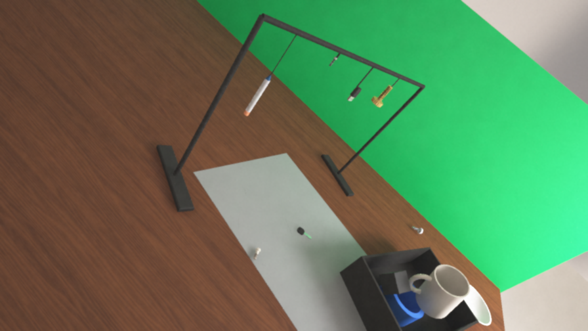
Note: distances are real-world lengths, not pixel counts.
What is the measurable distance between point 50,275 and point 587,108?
4.012ft

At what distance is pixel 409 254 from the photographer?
82.8 cm

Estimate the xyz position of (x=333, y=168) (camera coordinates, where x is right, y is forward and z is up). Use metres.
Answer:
(0.121, 0.997, -0.009)

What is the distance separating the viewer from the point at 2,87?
0.558 m

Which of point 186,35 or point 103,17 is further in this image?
point 186,35

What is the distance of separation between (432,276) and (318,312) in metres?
0.260

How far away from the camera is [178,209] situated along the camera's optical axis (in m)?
0.583

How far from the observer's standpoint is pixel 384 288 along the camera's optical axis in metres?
0.680

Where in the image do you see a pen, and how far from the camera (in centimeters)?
(257, 95), 55.5 centimeters

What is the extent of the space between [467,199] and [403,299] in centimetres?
48.6

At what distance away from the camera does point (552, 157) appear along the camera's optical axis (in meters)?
0.930

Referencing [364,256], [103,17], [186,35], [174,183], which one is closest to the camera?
[174,183]

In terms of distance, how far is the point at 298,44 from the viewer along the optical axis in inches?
46.14

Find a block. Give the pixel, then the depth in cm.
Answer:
(395,282), 66.0 cm

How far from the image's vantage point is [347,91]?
3.752 ft

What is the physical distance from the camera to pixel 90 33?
2.589 feet

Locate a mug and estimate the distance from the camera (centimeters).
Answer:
[436,295], 67.0 centimeters

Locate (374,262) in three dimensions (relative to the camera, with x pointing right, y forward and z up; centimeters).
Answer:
(18.7, 74.9, -22.6)

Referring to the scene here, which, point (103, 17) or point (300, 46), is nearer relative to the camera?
point (103, 17)

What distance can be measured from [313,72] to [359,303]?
0.811 m
